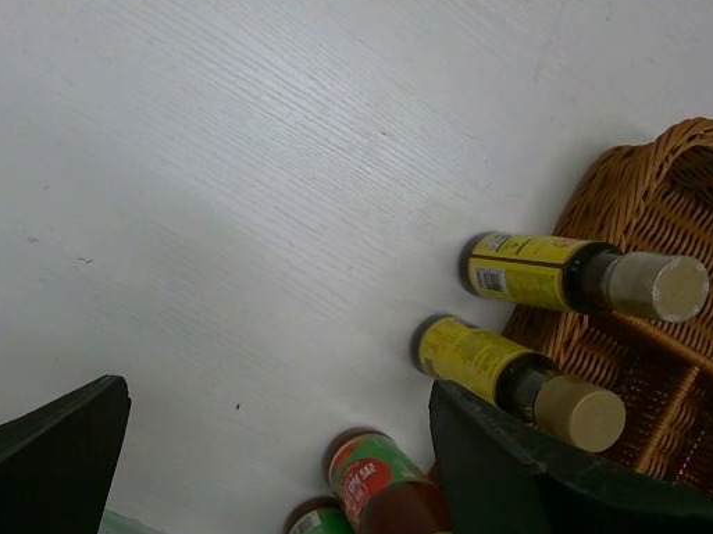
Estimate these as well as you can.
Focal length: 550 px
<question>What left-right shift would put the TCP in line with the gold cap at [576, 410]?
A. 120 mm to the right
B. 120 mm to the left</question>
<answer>A</answer>
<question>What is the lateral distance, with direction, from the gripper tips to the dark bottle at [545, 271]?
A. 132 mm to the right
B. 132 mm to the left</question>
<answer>A</answer>
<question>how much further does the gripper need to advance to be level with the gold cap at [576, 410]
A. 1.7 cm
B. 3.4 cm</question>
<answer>B</answer>
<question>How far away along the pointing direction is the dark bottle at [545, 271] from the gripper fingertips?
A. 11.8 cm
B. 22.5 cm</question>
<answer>A</answer>
